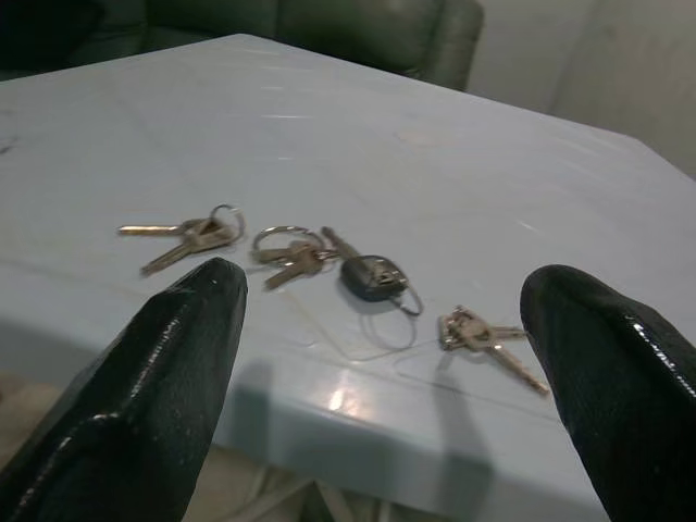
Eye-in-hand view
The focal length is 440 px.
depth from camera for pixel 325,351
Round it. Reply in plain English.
Pixel 325,351 is at a depth of 19 centimeters.
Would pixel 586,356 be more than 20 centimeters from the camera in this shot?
Nope.
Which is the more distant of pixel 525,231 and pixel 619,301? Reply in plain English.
In terms of distance to the camera, between pixel 525,231 and pixel 619,301 the larger belongs to pixel 525,231.
